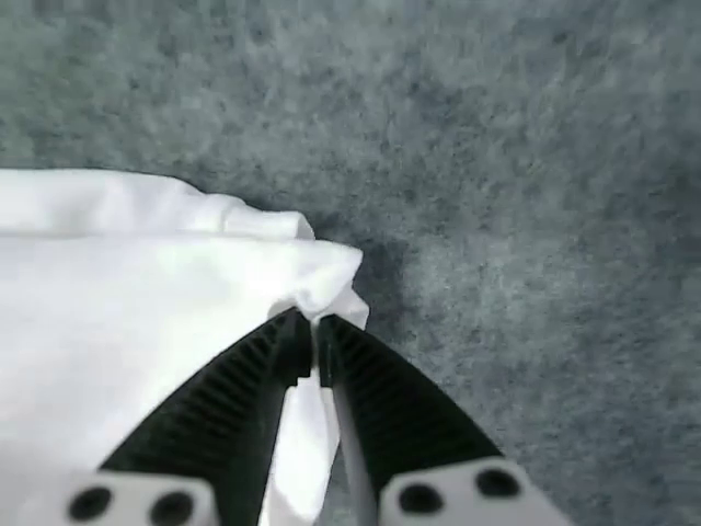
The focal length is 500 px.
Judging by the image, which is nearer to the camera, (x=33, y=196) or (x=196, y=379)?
(x=196, y=379)

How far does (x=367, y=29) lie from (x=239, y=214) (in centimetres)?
5.5

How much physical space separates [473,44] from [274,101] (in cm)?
4.8

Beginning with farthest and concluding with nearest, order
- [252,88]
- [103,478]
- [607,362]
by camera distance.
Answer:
1. [607,362]
2. [252,88]
3. [103,478]

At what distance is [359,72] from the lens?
4.62 inches

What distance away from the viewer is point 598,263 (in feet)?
0.45

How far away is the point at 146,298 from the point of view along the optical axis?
0.14 m

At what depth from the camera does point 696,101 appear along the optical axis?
116 mm

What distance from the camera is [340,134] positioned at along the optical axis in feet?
0.41

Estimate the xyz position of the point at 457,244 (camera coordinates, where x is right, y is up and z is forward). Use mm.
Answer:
(31, 3, 137)

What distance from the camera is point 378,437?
0.09 meters

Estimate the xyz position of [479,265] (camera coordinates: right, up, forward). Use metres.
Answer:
(0.038, -0.003, 0.140)

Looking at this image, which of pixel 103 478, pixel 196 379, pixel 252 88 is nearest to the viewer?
pixel 103 478

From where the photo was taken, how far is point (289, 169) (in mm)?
129

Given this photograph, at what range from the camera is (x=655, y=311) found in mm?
144

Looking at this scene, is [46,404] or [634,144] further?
[46,404]

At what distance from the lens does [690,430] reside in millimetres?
166

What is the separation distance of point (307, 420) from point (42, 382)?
8.4 cm

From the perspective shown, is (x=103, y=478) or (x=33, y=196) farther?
(x=33, y=196)

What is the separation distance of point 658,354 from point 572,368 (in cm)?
2.5

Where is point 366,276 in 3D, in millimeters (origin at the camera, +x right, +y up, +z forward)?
(6, -6, 144)

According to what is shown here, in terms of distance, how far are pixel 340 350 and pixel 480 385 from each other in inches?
2.69
